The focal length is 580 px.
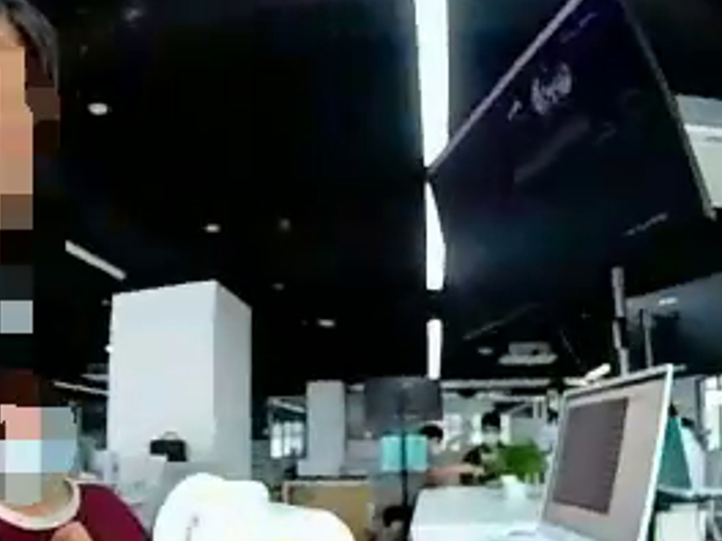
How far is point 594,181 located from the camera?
0.680 metres

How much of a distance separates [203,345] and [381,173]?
202.7 cm

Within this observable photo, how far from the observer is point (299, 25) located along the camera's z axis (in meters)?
2.616

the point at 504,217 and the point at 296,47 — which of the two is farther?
the point at 296,47

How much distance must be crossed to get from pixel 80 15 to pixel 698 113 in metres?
3.053

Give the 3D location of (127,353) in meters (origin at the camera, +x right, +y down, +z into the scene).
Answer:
(-1.955, 0.635, 4.552)

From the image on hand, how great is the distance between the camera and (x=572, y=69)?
69.8 centimetres

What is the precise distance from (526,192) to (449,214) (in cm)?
25.6

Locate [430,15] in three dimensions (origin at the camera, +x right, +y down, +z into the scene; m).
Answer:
(0.263, -0.982, 2.036)

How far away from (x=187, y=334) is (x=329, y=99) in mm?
2438

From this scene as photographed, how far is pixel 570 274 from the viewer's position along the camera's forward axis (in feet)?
2.425

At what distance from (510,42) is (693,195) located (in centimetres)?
241.2

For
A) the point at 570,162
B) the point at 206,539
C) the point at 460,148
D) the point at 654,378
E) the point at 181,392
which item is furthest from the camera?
the point at 181,392

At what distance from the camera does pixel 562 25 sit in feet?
2.331

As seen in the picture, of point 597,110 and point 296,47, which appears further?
point 296,47

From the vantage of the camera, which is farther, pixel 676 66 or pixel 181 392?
pixel 181 392

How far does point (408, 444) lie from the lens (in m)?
4.072

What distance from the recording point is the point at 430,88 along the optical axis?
97.17 inches

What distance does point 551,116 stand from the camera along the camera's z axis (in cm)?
75.7

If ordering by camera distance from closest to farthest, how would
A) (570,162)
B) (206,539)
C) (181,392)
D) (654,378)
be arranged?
(206,539)
(654,378)
(570,162)
(181,392)

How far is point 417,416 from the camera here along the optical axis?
4174 mm

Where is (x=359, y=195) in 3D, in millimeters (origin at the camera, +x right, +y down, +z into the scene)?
(-7, -529, 4029)

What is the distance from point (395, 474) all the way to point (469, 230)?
3.599 metres
